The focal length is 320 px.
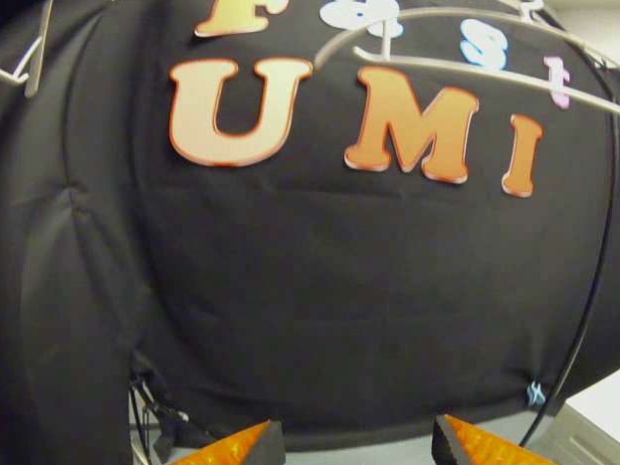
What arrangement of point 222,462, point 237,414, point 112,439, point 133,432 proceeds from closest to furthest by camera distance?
point 222,462, point 112,439, point 133,432, point 237,414

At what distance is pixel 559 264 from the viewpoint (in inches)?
33.73

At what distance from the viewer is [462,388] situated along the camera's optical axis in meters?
0.94

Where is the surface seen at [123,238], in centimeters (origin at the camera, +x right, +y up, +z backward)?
(-48.7, 0.4, -73.2)

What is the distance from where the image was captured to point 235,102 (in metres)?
0.69

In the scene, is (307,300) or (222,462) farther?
(307,300)

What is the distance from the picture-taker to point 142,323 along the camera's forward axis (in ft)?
2.50

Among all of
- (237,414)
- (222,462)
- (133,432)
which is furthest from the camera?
(237,414)

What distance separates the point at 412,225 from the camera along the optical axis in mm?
793

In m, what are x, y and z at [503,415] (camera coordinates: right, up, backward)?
(0.879, -0.938, -1.034)

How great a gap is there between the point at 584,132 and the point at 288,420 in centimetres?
155.1

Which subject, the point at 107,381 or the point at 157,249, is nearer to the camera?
the point at 107,381

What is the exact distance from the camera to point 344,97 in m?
0.71

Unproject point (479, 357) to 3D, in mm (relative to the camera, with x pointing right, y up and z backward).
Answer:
(584, -483, -910)

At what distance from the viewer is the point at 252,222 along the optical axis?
0.76 m

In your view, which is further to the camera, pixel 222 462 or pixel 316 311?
pixel 316 311

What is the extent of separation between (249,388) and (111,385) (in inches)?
17.07

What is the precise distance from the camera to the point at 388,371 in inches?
34.66

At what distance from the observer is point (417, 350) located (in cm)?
87.1

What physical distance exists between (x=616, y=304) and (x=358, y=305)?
1094mm

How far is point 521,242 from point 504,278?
14.3 cm

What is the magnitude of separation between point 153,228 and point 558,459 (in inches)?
50.44

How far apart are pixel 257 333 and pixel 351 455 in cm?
70.6
